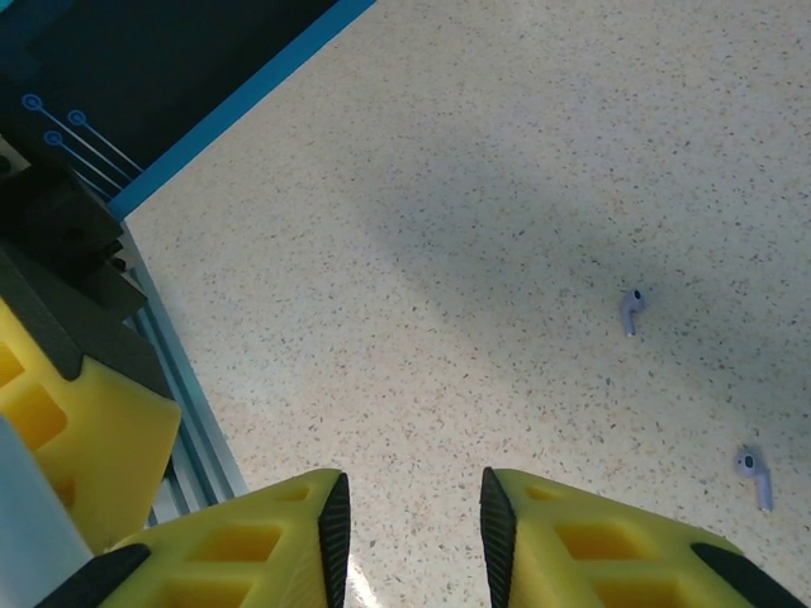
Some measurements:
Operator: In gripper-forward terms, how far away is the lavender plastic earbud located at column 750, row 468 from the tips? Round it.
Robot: 0.14 meters more.
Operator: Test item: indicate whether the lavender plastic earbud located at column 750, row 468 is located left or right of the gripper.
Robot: For the lavender plastic earbud located at column 750, row 468, it's right.
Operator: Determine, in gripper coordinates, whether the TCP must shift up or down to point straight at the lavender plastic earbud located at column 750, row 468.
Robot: To aim directly at the lavender plastic earbud located at column 750, row 468, the end effector must shift, in its own frame, down.
